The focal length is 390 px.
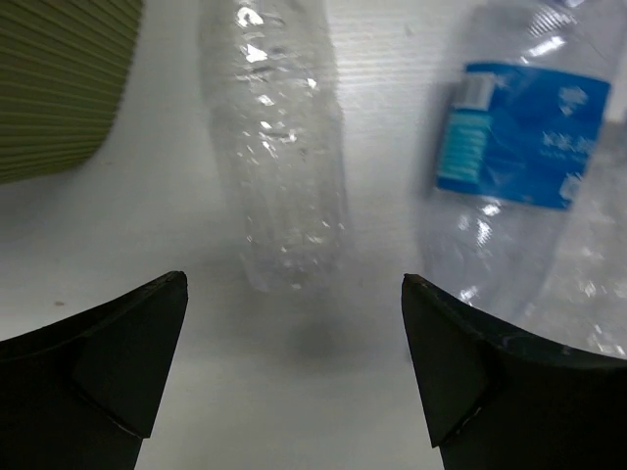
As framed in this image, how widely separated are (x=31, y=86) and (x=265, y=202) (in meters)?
0.13

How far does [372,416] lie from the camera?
0.27m

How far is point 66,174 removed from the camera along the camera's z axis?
9.19 inches

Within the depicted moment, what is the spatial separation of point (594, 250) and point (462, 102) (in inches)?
5.54

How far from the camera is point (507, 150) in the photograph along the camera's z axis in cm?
18.4

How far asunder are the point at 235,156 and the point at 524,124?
15.4 centimetres

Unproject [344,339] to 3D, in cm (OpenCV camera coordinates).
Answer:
(2.6, 6.8, 25.9)

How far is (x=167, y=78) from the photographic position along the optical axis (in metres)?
0.22

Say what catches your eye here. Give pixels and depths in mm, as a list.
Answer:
- blue-labelled bottle (519, 137): 182 mm
- plain bottle (279, 147): 229 mm
- bin (54, 78): 152 mm

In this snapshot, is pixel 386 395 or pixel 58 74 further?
pixel 386 395

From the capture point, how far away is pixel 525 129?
0.18 metres

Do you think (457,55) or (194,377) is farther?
(194,377)

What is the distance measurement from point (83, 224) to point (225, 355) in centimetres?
12.5

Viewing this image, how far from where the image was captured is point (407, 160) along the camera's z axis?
0.758ft

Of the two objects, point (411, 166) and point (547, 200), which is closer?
point (547, 200)

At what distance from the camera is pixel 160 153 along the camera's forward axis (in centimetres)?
23.0

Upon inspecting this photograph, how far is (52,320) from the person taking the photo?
0.26 meters

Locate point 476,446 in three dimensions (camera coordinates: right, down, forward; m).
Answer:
(0.037, 0.045, 0.083)
